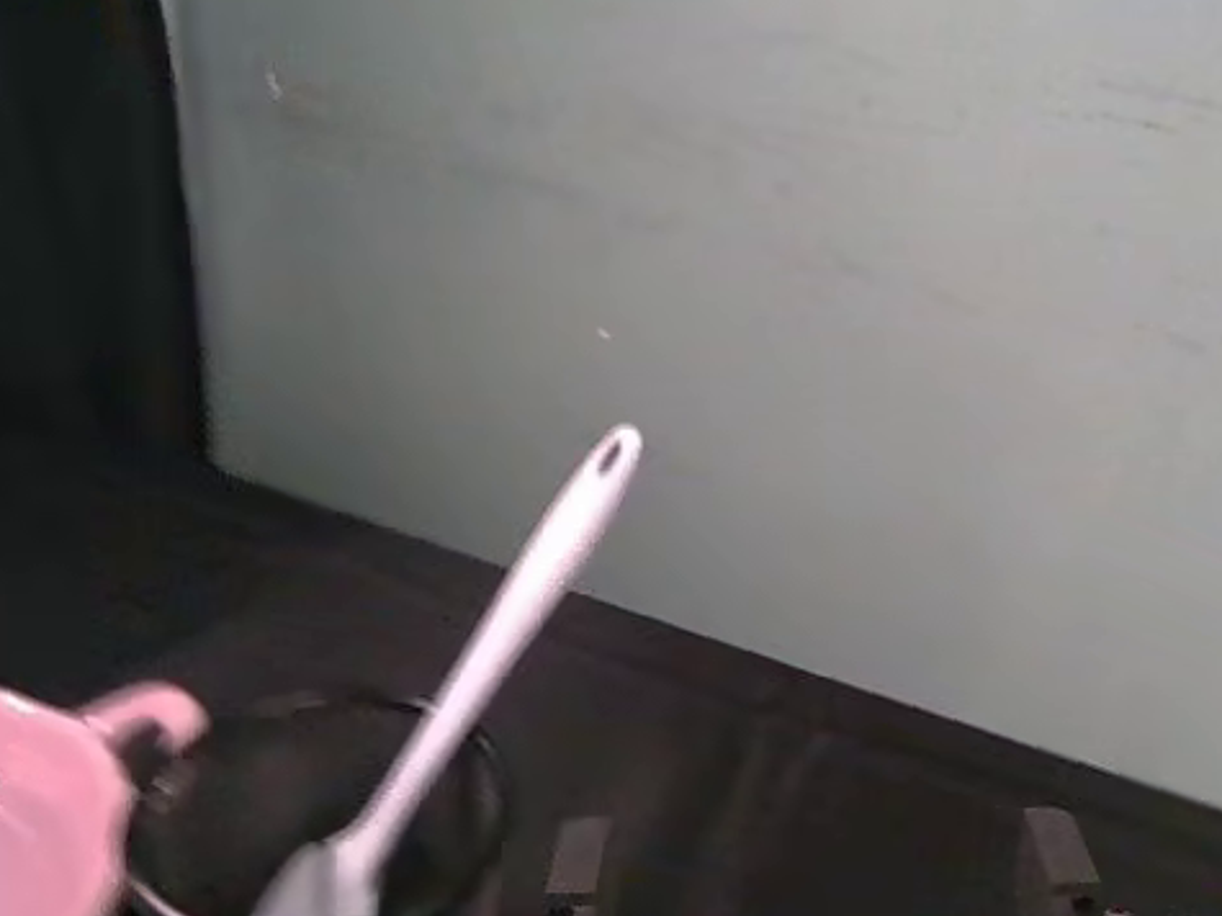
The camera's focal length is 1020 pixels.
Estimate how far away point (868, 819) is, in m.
0.416
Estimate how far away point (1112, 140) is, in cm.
65.0
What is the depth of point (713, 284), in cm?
77.5
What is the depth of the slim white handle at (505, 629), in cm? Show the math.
True span ≈ 14.2 cm
Endpoints: (355, 864), (635, 429)
Span in the image = √((635 - 355)² + (864 - 429)²) = 517 px
Distance = focal length · true span / span in the image = 1020 · 14.2 / 517 = 28.0 cm
